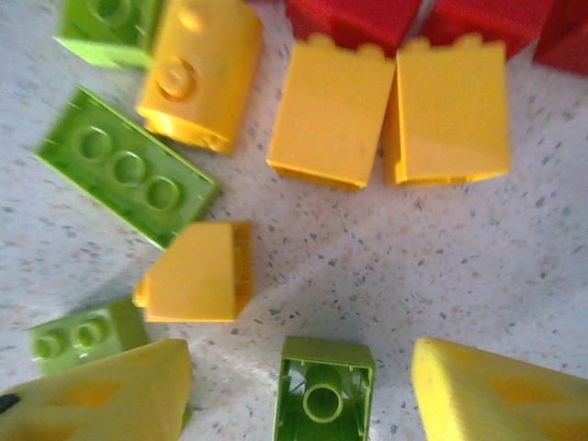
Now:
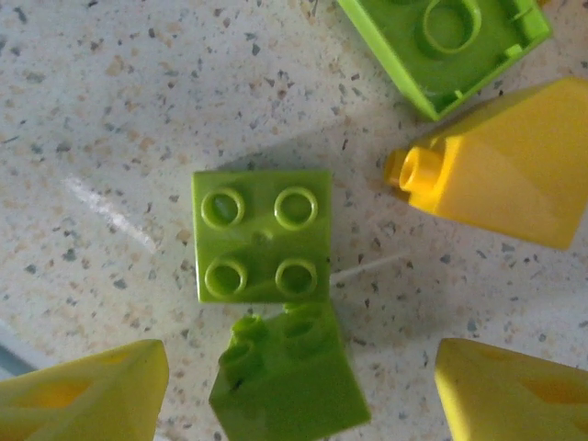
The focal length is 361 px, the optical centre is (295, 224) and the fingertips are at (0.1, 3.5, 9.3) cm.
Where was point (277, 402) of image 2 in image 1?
out of view
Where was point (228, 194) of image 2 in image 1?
[44, 338]
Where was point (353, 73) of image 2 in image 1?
[132, 230]
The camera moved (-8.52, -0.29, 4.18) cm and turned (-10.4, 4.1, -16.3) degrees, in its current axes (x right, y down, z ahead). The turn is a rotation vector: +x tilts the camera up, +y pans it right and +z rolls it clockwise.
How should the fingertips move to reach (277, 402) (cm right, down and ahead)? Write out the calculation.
In image 1: out of view, so can't triangulate
Depth ≈ 7.8 cm
Right of the camera = (x - centre x) · depth / focal length = (277 - 295) · 7.8 / 361 = -0.4 cm
Down from the camera = (y - centre y) · depth / focal length = (402 - 224) · 7.8 / 361 = 3.8 cm
Offset = (right, down, depth) - fingertips = (-0.4, 3.8, 7.8) - (0.1, 3.5, 9.3) = (-0.5, 0.3, -1.5) cm
Between the fingers? yes
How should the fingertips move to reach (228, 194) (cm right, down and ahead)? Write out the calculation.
In image 1: (44, 338)
Lens distortion: small
With the camera's turn undone = (44, 338) rotated by (10.4, -4.1, 16.3) degrees = (-4, 194)
Shift in x = -4 - 228 = -232 px
Pixels from centre = -4 - 295 = -299 px
Depth = (focal length · move right - pixels from centre · move ahead) / shift = (361 · (-8.52) - (-299) · 4.18) / (-232) = (-3075.72 - (-1249.82)) / (-232) = -1825.9 / (-232) = 7.9 cm
Right of the camera = (x - centre x) · depth / focal length = (228 - 295) · 7.9 / 361 = -1.5 cm
Down from the camera = (y - centre y) · depth / focal length = (194 - 224) · 7.9 / 361 = -0.7 cm
Offset = (right, down, depth) - fingertips = (-1.5, -0.7, 7.9) - (0.1, 3.5, 9.3) = (-1.6, -4.2, -1.4) cm
Between the fingers? no
